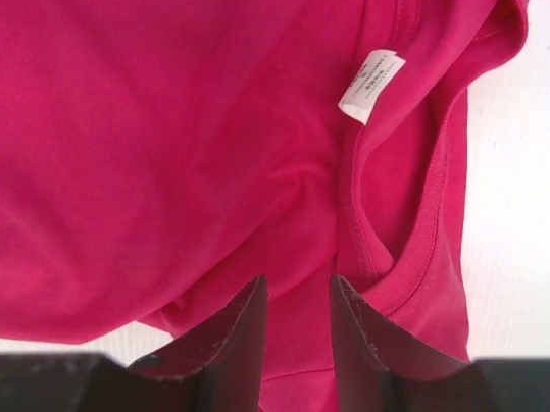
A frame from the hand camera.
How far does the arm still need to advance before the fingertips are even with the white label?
0.07 m.
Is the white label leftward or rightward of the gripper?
Right.
